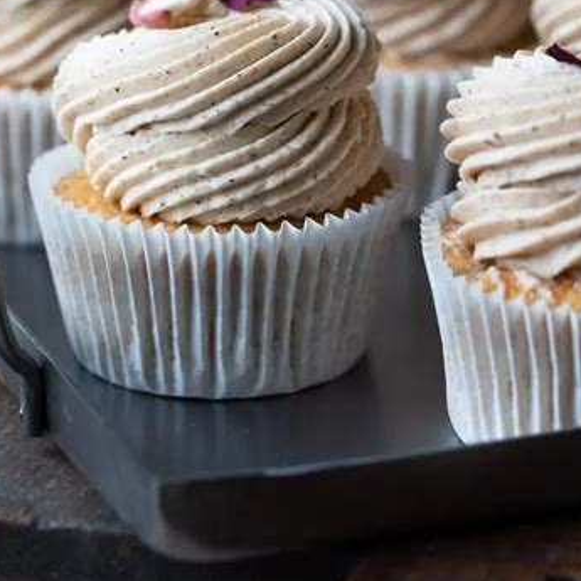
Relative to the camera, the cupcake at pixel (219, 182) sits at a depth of 56.1 cm.
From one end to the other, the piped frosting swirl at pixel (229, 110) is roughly 5.5 cm.
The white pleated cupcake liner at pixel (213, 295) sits 57.2 cm from the camera.
